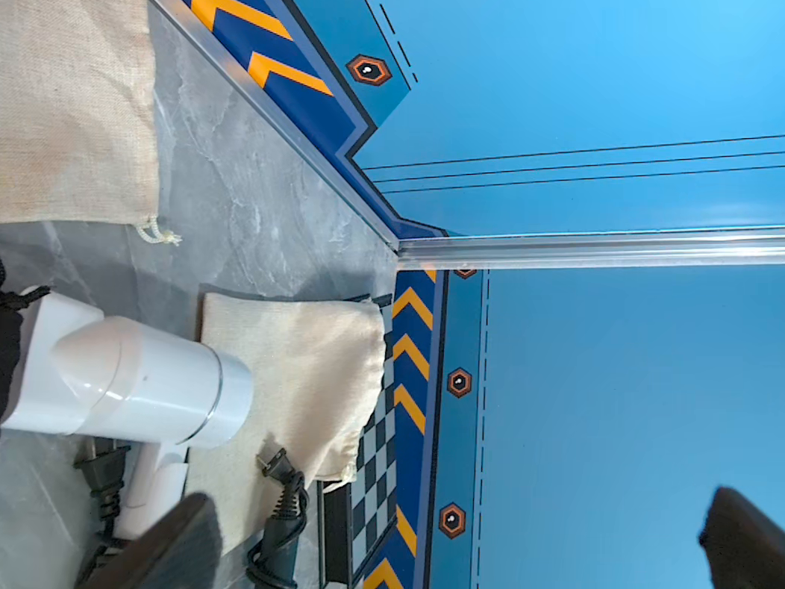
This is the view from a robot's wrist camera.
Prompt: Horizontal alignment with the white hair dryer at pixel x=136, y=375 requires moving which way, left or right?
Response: Left

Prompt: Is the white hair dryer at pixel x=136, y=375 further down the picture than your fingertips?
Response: No

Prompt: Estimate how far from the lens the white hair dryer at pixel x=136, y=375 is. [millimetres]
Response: Roughly 293 mm

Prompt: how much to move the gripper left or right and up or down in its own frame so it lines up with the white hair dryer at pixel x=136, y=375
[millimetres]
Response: 192 mm left, 114 mm down

